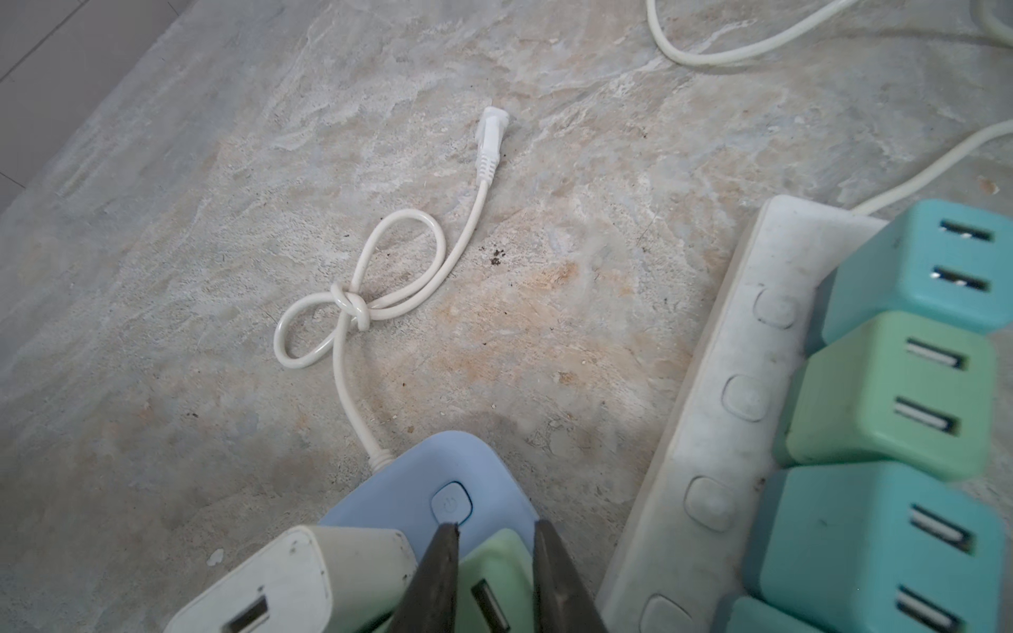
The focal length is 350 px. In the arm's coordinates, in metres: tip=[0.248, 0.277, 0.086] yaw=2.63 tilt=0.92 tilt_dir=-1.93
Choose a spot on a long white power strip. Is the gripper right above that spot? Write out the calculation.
Long white power strip: pixel (673, 568)
Going straight down, the gripper lands at: (525, 530)
Error right in the picture ~ 0.055 m
Error up in the picture ~ -0.009 m
Picture right, in the arm's axes = (cos(yaw), sin(yaw)) = (cos(2.63), sin(2.63)) = (-0.872, 0.490)
Picture up, in the arm's axes = (-sin(yaw), cos(yaw)) = (-0.490, -0.872)
Move = error right * picture right + error up * picture up = 0.055 * (-0.872, 0.490) + (-0.009) * (-0.490, -0.872) = (-0.044, 0.035) m
Goal = tip + move = (0.248, 0.277) + (-0.044, 0.035) = (0.204, 0.312) m
Distance to move = sqrt((-0.044)**2 + 0.035**2) = 0.056 m
Lined up (within 0.02 m)? 0.056 >= 0.02, so no
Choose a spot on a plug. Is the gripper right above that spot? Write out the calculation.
Plug: pixel (494, 122)
Going straight down, the gripper lands at: (525, 530)
Error right in the picture ~ -0.013 m
Error up in the picture ~ 0.246 m
Picture right, in the arm's axes = (cos(yaw), sin(yaw)) = (cos(2.63), sin(2.63)) = (-0.872, 0.490)
Picture up, in the arm's axes = (-sin(yaw), cos(yaw)) = (-0.490, -0.872)
Move = error right * picture right + error up * picture up = -0.013 * (-0.872, 0.490) + 0.246 * (-0.490, -0.872) = (-0.109, -0.221) m
Goal = tip + move = (0.248, 0.277) + (-0.109, -0.221) = (0.139, 0.056) m
Distance to move = sqrt((-0.109)**2 + (-0.221)**2) = 0.246 m
Lined up (within 0.02 m)? 0.246 >= 0.02, so no
